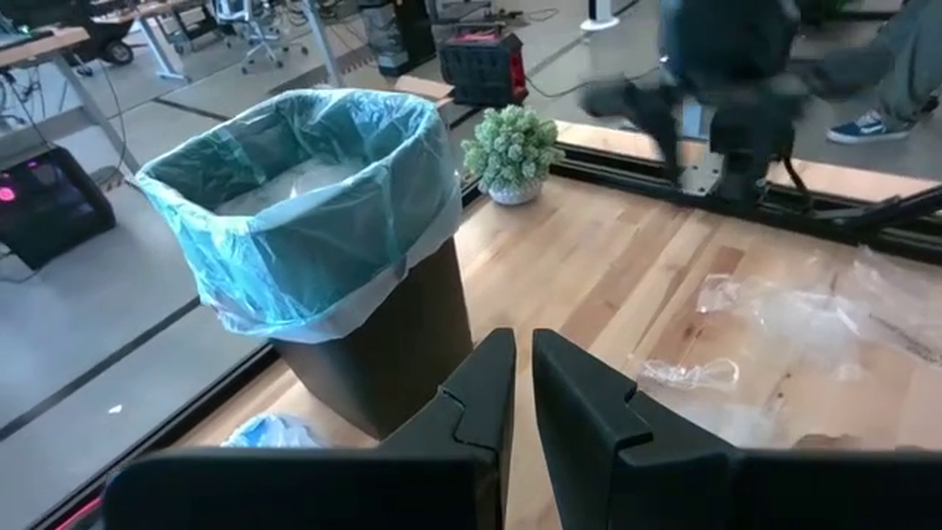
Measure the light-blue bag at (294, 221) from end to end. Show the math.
Physical span: about 22.1 cm
Edge pixels: (195, 277), (446, 138)
Span in pixels = sqrt((446 - 195)^2 + (277 - 138)^2) = 287 px
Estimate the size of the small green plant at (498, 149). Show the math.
Physical span: about 13.3 cm
Edge pixels: (465, 154), (554, 142)
Span in pixels = sqrt((554 - 465)^2 + (154 - 142)^2) = 90 px
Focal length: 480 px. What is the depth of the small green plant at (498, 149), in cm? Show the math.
Depth = focal length * physical span / span in pixels = 480 * 13.3 / 90 = 70.9 cm
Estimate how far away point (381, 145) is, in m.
0.43
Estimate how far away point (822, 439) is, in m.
0.40
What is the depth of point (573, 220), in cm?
71.3
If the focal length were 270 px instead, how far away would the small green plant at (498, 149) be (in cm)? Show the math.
Depth = focal length * physical span / span in pixels = 270 * 13.3 / 90 = 39.9 cm
